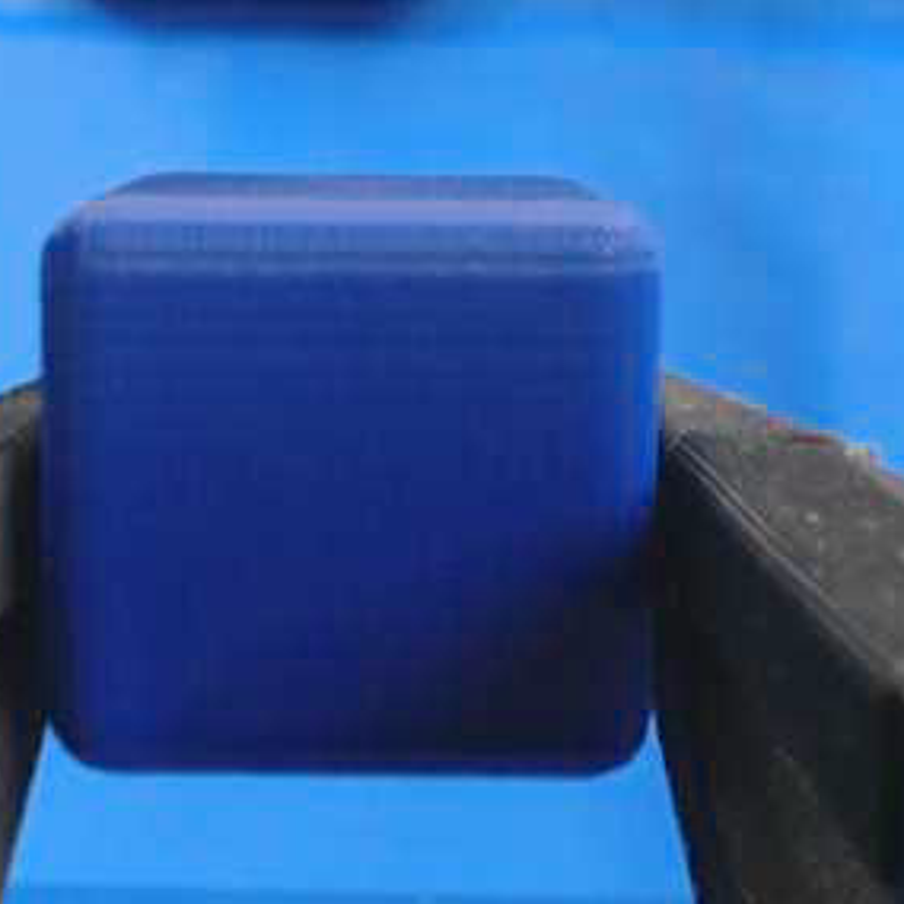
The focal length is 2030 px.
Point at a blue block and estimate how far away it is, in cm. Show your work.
Pixel: (348, 431)
Edge pixels: (42, 472), (654, 472)
Apparent size = 654 - 42 = 612 px
Actual size ≈ 4.2 cm
Depth = focal length × actual size / apparent size = 2030 × 4.2 / 612 = 13.9 cm
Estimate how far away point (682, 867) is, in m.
0.41
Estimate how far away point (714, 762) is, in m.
0.14
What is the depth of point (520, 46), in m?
0.58
